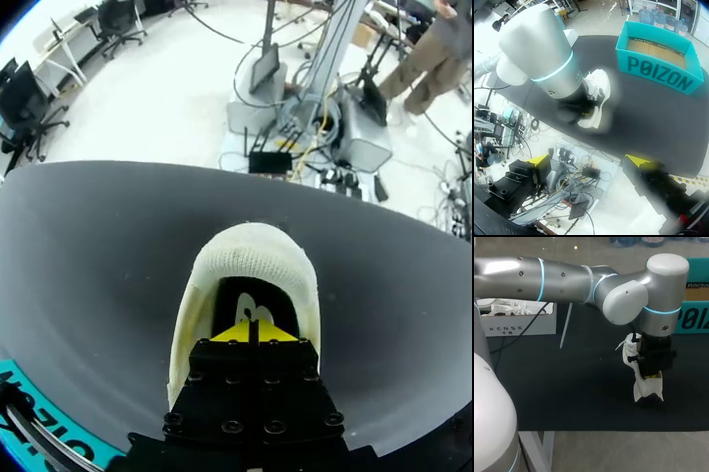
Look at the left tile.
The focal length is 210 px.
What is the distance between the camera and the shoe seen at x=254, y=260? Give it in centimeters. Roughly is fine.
9 centimeters
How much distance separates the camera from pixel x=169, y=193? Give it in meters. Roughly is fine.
0.20 meters
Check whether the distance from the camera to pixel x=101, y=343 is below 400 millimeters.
yep
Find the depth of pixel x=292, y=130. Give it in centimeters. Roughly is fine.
88 centimeters
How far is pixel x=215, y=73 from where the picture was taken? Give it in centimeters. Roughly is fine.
124 centimeters
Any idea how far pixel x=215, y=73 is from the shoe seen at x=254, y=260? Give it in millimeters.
1724 millimeters
